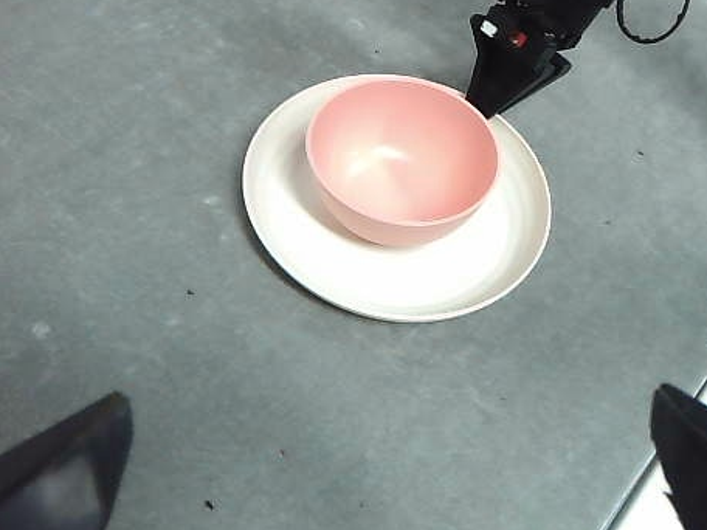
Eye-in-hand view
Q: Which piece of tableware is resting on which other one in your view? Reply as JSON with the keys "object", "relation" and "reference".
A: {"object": "pink bowl", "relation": "on", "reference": "white plate"}
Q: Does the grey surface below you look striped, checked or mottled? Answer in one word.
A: Mottled
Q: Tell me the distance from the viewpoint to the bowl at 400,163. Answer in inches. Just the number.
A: 19.0
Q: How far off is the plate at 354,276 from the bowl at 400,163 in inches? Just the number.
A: 3.9
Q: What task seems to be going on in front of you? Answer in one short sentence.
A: A bowl seems to be getting placed on or picked up from a plate.
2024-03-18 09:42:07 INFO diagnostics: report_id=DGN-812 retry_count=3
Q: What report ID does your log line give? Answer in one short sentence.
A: The report ID is DGN-812.
